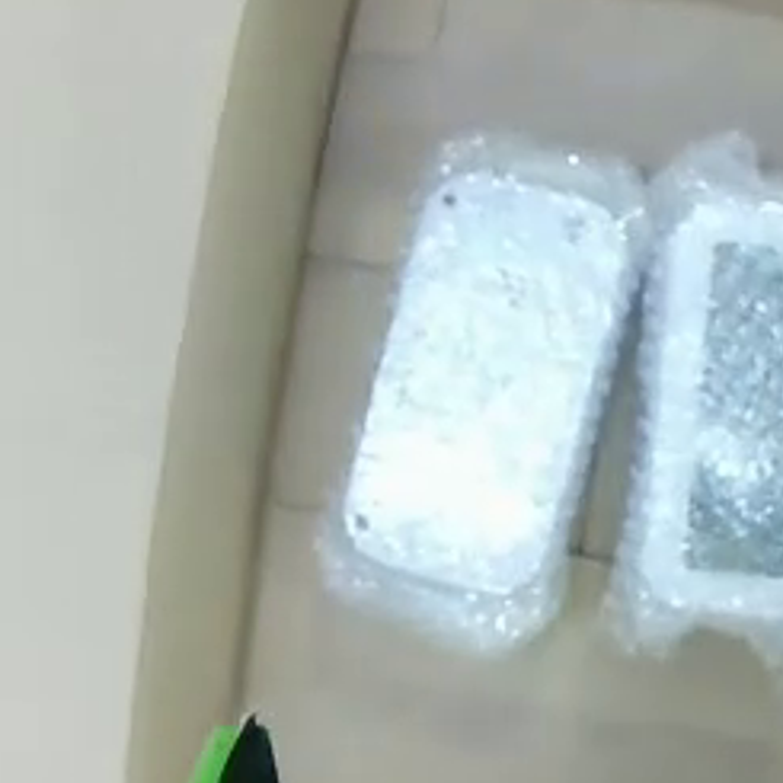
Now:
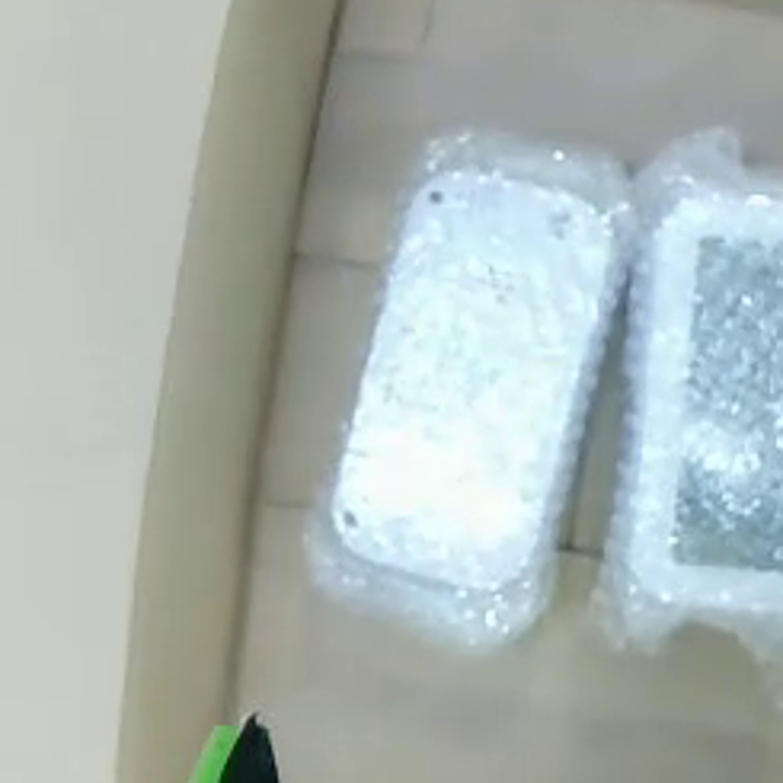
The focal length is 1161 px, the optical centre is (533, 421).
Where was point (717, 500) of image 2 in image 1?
[730, 506]
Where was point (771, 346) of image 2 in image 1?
out of view
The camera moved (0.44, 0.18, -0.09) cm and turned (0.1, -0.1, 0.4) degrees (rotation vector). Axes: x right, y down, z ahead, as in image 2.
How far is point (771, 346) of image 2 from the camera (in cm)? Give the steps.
In image 1: out of view, so can't triangulate
Depth ~ 37.8 cm
